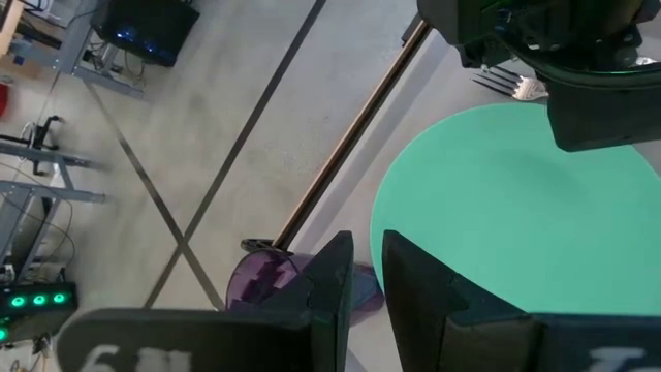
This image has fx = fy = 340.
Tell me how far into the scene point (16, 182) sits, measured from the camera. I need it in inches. Roughly 112.0 in.
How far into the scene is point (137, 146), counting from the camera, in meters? Roughly 2.729 m.
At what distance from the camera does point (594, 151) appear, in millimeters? Roughly 283 mm.
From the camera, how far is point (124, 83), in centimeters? Roughly 287.0 cm.
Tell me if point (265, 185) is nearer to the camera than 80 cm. No.
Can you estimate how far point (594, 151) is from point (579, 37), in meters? Roughly 0.120 m.
